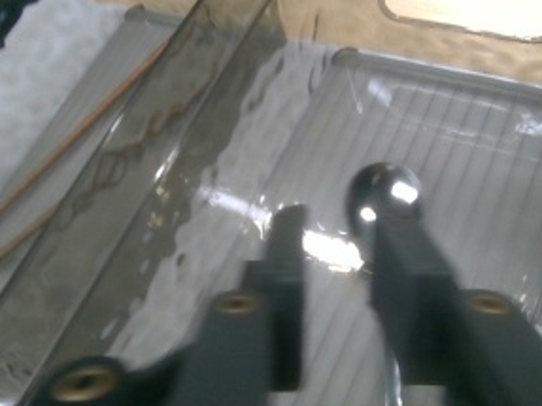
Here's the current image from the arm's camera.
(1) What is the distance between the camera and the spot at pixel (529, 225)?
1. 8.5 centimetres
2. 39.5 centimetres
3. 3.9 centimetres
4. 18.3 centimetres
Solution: 4
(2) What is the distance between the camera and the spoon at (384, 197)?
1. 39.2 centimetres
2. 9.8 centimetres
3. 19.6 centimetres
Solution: 3
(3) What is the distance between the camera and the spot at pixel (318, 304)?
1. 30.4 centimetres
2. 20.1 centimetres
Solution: 2
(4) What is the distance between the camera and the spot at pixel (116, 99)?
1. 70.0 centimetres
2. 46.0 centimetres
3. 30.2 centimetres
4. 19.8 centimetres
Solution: 3
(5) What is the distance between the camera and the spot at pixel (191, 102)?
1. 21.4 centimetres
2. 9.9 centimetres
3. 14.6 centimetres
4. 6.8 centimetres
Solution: 1
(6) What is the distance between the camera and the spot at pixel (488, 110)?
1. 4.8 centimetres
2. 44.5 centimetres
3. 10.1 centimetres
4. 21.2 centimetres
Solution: 4
